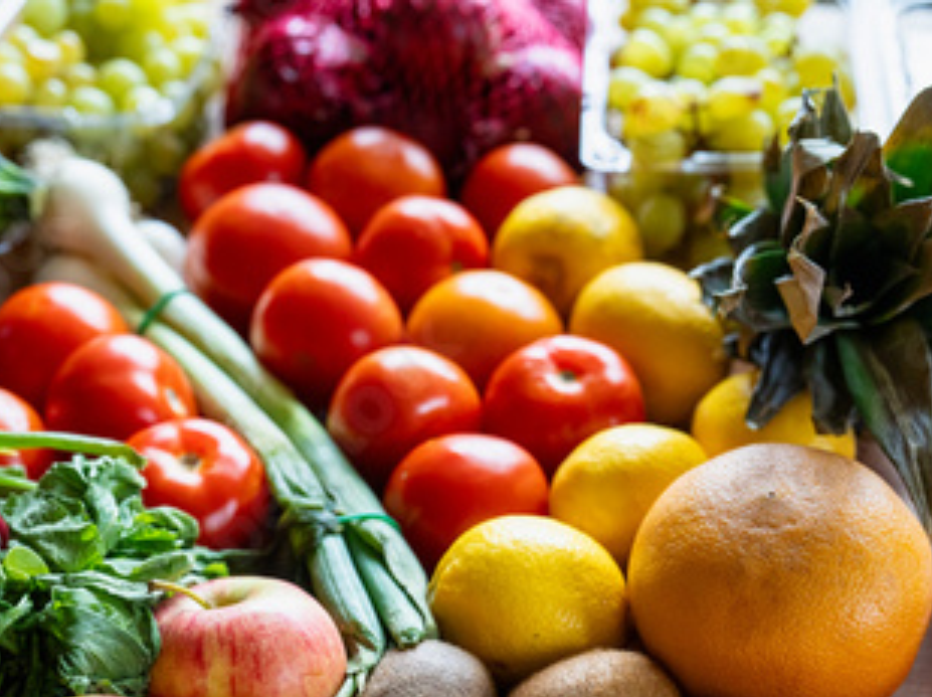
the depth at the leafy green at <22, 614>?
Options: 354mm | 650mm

650mm

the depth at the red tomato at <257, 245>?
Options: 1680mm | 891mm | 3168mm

891mm

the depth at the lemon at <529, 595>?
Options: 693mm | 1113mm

693mm

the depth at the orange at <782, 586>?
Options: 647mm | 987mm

647mm

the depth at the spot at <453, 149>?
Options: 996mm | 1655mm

996mm

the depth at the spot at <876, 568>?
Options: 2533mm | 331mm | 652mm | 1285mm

652mm

